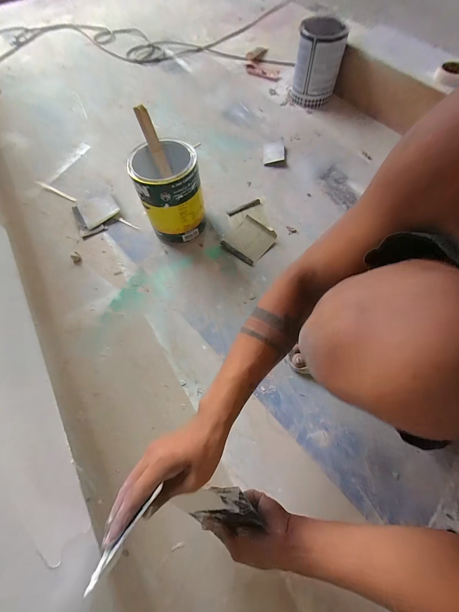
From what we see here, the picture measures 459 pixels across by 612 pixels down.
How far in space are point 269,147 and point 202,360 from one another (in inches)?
30.56

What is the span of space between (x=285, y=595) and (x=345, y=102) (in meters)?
1.382

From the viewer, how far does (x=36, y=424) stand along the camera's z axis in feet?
1.091

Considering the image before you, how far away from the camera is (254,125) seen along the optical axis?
0.973 metres

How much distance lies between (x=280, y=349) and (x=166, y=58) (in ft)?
4.779

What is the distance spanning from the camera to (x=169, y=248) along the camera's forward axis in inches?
28.90

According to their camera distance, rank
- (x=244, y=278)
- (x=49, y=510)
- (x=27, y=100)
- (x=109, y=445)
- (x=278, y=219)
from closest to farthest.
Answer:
(x=49, y=510), (x=109, y=445), (x=244, y=278), (x=278, y=219), (x=27, y=100)

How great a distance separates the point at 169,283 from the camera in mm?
687

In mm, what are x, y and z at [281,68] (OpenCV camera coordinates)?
(223, -1017, 1105)

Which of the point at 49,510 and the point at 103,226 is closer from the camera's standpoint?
the point at 49,510

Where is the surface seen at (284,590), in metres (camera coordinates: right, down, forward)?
(0.093, 0.484, 0.438)

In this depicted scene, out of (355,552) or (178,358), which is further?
(178,358)

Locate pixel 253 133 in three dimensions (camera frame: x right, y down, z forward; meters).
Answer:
(0.090, -0.646, 0.963)

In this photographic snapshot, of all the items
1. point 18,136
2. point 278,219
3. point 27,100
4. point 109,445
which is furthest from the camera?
point 27,100

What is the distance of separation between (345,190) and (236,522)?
34.49 inches

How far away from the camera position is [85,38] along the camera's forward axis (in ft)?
4.021

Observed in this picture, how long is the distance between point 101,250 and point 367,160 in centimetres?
91.1

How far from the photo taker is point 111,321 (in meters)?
0.647

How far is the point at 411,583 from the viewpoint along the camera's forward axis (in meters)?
0.289

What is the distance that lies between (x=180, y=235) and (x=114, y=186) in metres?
0.338

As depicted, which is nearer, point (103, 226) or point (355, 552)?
point (355, 552)

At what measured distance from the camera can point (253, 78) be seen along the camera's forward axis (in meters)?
1.111

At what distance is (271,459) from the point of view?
517mm
